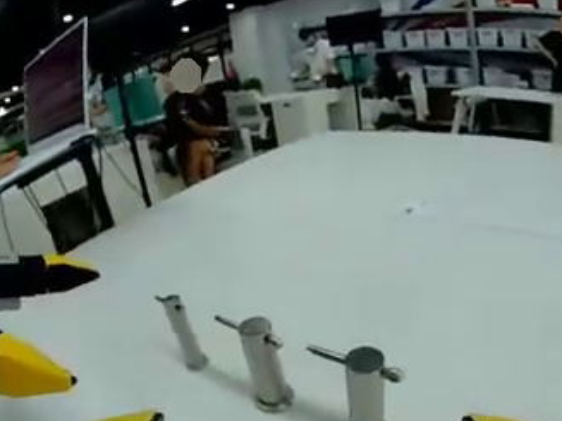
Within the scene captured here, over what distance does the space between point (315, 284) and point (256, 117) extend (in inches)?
146.48

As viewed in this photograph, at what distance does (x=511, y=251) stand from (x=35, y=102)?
0.996 m

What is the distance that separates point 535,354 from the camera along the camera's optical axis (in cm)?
19.9

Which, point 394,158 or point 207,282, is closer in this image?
point 207,282

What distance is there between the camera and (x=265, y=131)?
388.9cm

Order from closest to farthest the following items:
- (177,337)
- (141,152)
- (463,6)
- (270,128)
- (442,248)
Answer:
1. (177,337)
2. (442,248)
3. (141,152)
4. (270,128)
5. (463,6)

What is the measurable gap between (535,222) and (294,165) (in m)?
0.512

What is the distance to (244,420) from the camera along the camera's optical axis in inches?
8.00

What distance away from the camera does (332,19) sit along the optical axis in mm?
3715

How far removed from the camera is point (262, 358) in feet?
0.631

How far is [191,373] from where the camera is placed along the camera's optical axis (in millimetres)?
250

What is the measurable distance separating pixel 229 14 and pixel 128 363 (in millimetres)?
6603

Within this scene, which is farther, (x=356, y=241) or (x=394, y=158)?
(x=394, y=158)

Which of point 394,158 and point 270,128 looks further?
point 270,128

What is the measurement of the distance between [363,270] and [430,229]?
12.2 centimetres

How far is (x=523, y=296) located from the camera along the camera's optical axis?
0.862ft

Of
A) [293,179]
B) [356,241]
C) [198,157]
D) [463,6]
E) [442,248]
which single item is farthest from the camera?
[463,6]

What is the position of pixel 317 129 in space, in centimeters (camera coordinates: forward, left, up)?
(364.0, -36.1, 82.8)

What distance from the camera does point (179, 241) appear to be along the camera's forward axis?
502 millimetres

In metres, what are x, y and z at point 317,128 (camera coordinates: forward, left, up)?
(3.637, -0.361, 0.845)

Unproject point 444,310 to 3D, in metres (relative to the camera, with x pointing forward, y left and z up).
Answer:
(0.271, -0.135, -0.080)

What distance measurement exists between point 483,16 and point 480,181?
5.032 metres

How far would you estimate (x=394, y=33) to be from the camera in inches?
190.44
